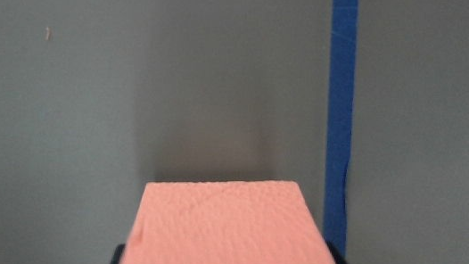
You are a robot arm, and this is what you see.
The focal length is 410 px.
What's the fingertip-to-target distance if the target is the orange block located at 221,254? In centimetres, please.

I'd put it at 4.4 cm.

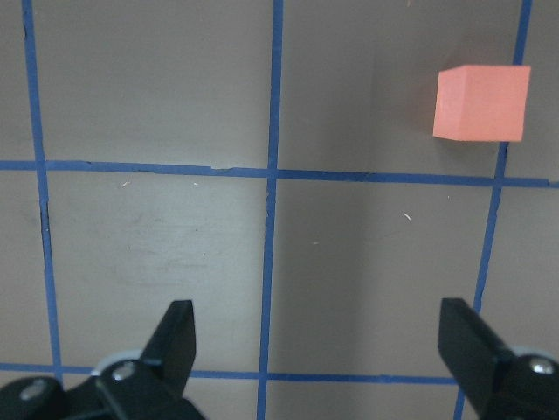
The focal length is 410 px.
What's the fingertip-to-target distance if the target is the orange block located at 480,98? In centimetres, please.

I'd put it at 28.5 cm.

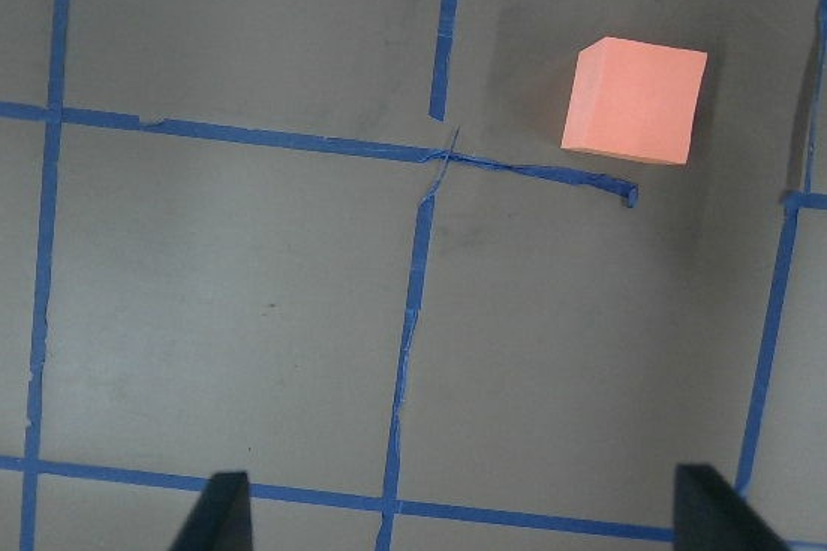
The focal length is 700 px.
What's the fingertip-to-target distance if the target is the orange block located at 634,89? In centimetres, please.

I'd put it at 29.0 cm.

